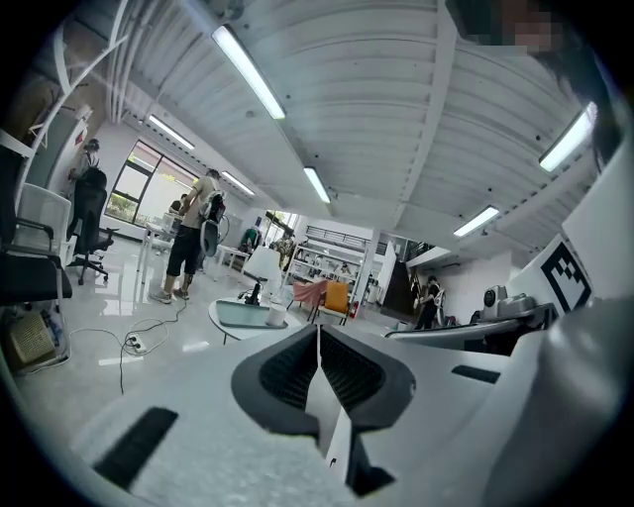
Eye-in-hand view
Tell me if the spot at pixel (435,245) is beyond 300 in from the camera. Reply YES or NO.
NO

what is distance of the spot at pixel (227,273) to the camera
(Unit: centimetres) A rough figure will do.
394 cm

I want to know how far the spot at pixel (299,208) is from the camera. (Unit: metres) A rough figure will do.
4.73 m

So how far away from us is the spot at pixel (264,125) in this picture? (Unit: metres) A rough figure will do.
1.92 m

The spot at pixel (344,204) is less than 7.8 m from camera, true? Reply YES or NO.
YES

